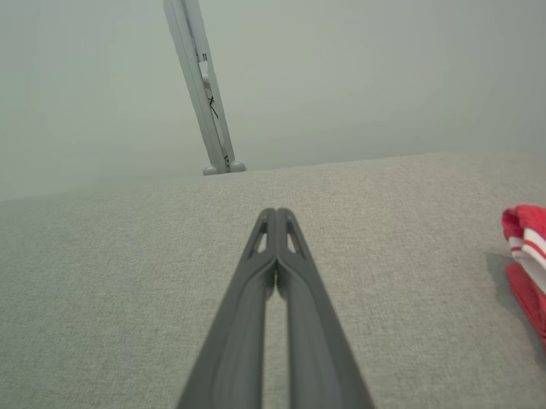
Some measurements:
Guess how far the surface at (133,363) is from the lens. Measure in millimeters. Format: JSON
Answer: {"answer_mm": 189}
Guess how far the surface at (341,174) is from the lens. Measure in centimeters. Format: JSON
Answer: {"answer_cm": 37.3}
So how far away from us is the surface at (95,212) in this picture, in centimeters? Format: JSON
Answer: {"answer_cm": 37.6}
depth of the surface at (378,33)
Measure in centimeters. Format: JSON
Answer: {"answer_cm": 54.5}
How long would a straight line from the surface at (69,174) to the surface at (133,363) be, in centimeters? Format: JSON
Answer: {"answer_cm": 78.6}
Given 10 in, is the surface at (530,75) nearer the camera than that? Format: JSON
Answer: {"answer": false}
